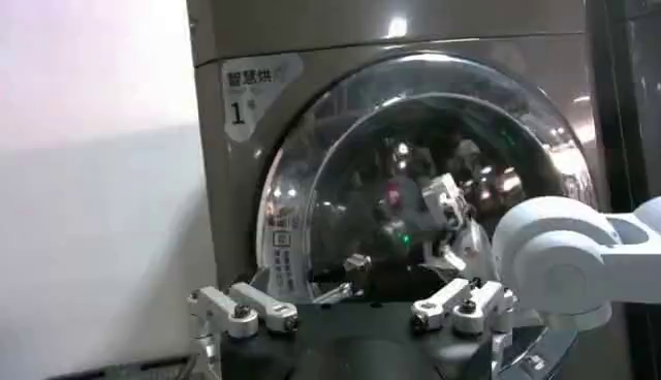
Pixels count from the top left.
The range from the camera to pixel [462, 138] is 533 mm.
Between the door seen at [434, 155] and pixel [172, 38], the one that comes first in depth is the door seen at [434, 155].
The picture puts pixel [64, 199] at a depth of 1163 mm.
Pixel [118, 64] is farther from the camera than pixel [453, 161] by 680 mm.
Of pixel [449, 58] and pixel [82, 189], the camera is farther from pixel [82, 189].
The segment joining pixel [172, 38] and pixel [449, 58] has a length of 1119 mm.
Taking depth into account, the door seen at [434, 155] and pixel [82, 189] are 1209 mm apart.
